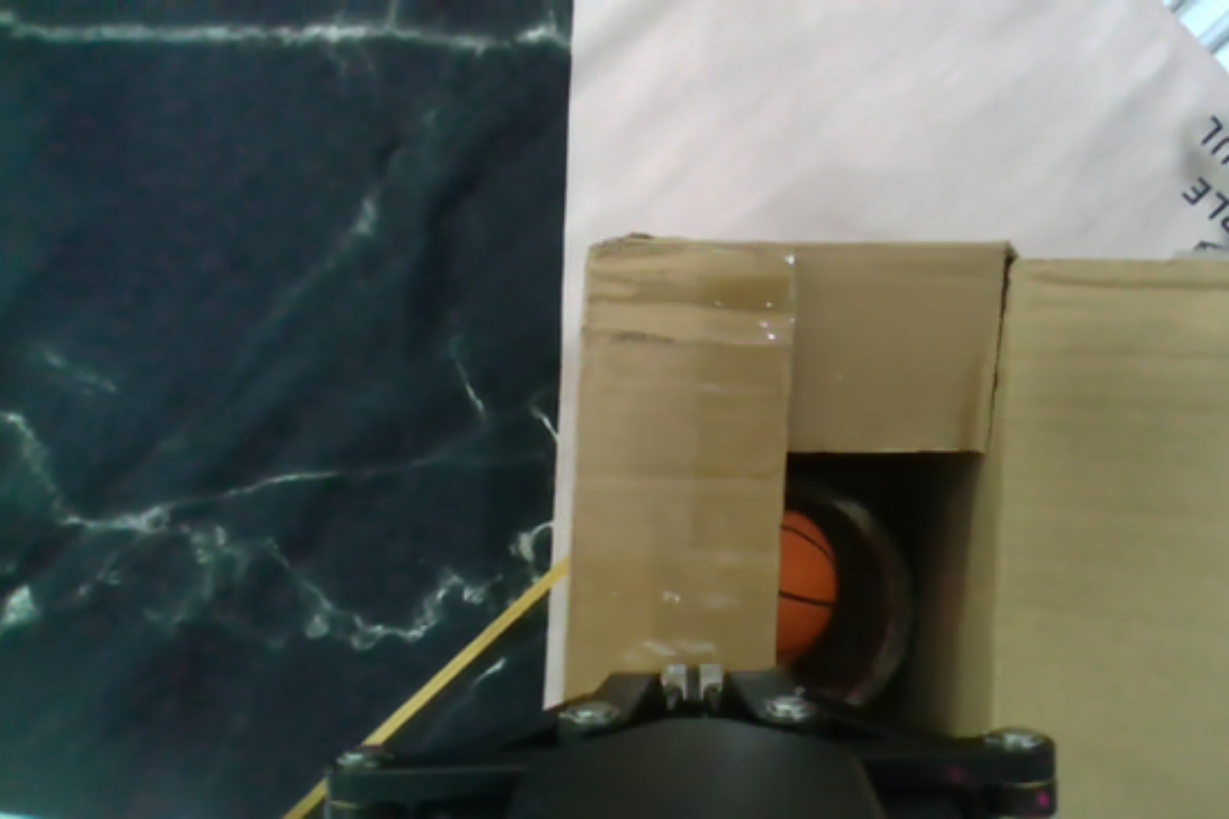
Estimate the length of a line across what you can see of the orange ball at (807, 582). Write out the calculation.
Actual span ≈ 4.5 cm
Opposite edges: (805, 652), (810, 521)
Span in the image = √((810 − 805)² + (652 − 521)²) = 131 px
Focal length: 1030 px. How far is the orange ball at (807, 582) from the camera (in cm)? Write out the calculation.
Distance = focal length × actual span ÷ span in the image = 1030 × 4.5 ÷ 131 = 35.4 cm
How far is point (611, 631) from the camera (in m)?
0.254
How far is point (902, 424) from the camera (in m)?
0.271
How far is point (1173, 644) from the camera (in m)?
0.248
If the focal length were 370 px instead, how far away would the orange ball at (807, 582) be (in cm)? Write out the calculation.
Distance = focal length × actual span ÷ span in the image = 370 × 4.5 ÷ 131 = 12.7 cm
